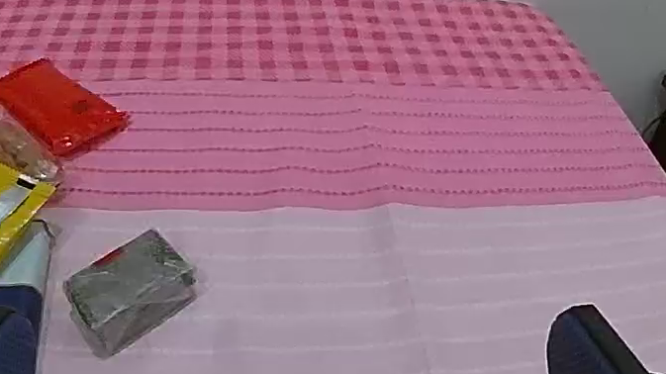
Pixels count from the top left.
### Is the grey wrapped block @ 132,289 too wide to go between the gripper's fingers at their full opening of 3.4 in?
No

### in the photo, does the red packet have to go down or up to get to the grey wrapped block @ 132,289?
Down

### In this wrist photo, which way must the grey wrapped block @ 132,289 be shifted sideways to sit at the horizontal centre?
Right

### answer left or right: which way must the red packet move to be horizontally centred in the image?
Right

